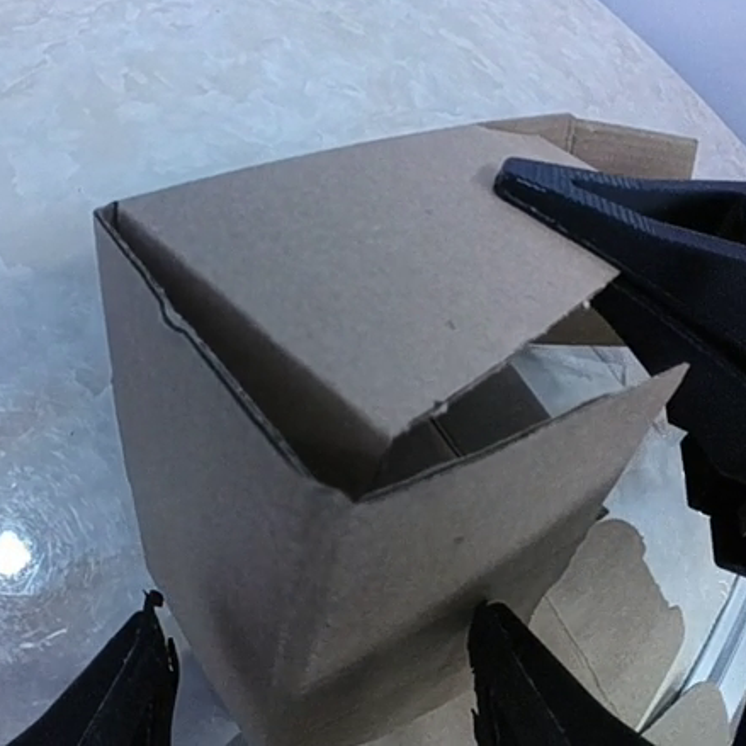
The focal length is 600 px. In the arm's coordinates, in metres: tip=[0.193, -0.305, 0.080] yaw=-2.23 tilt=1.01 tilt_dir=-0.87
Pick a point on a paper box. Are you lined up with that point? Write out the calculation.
Paper box: at (320, 311)
Going straight down, the gripper lands at: (319, 635)
Gap right in the picture ≈ -0.012 m
Gap up in the picture ≈ 0.039 m
Picture right, in the arm's axes = (cos(yaw), sin(yaw)) = (cos(-2.23), sin(-2.23)) = (-0.612, -0.790)
Picture up, in the arm's axes = (-sin(yaw), cos(yaw)) = (0.790, -0.612)
Move = gap right × picture right + gap up × picture up = -0.012 × (-0.612, -0.790) + 0.039 × (0.790, -0.612) = (0.038, -0.014) m
New position = tip + move = (0.193, -0.305) + (0.038, -0.014) = (0.231, -0.319) m
Length of the move = √(0.038² + (-0.014)²) = 0.040 m
Lined up (within 0.02 m)? 0.040 ≥ 0.02, so no
